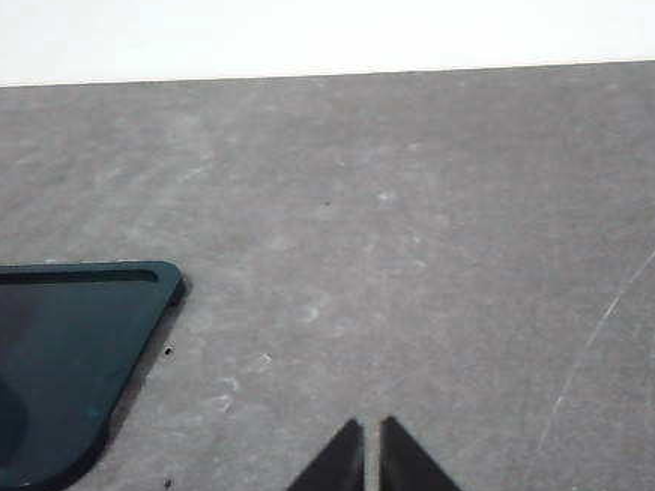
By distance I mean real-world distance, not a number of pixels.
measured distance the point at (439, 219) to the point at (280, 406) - 18 centimetres
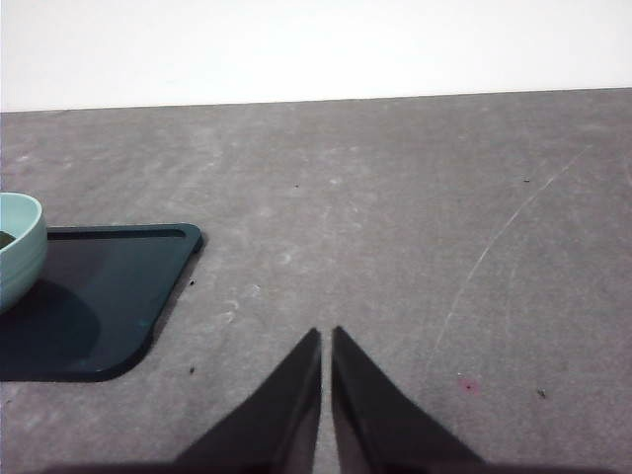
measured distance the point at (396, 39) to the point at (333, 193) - 32 centimetres
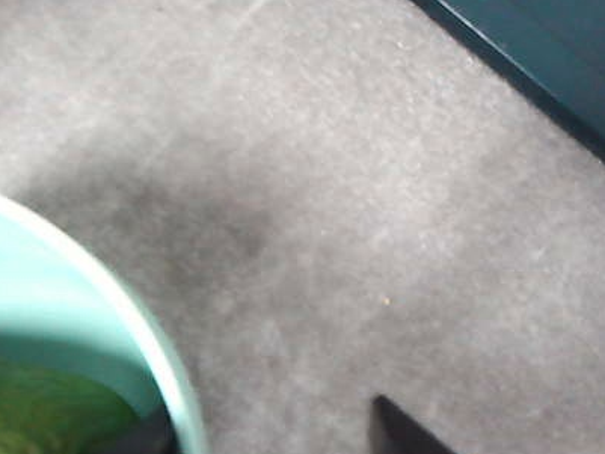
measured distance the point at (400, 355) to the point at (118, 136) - 9 centimetres
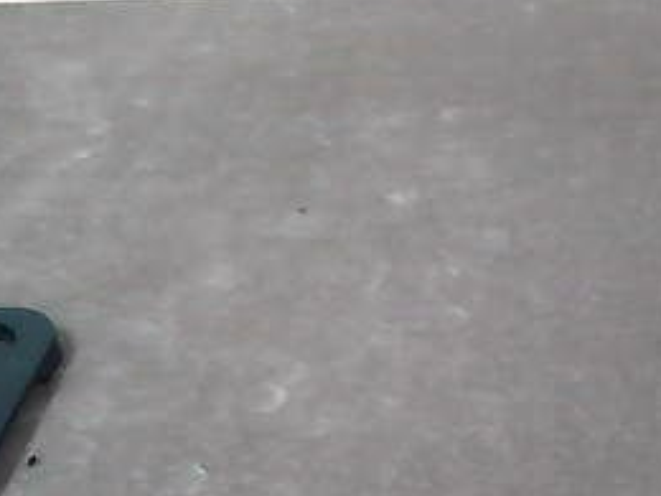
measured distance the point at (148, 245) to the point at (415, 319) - 12 centimetres
